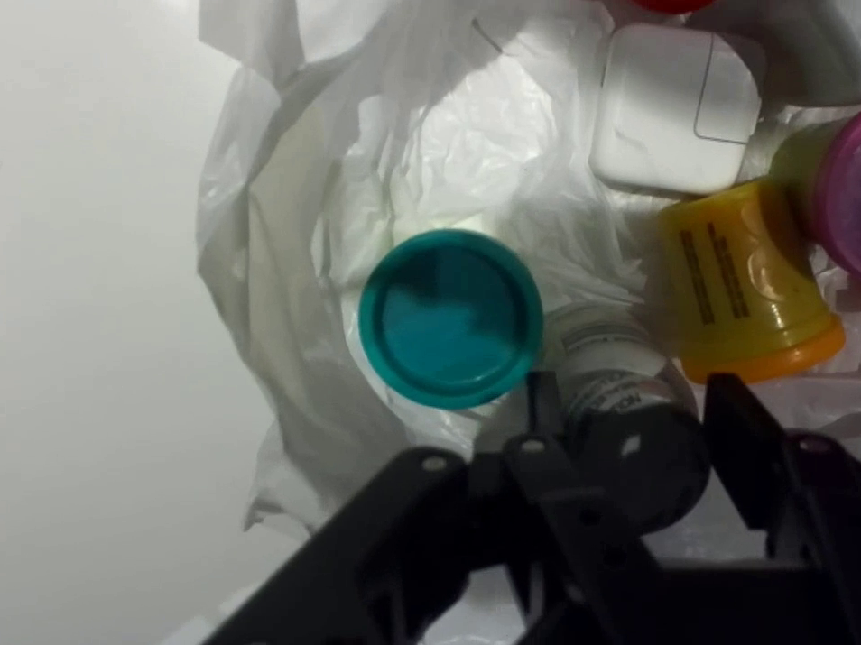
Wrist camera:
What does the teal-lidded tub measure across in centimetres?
5.1 cm
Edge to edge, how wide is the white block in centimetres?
4.5 cm
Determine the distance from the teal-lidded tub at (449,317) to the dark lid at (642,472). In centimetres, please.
6.7 cm
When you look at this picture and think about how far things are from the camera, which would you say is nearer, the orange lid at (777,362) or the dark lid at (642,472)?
the dark lid
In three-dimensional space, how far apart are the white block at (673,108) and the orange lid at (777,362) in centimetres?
7.9 cm
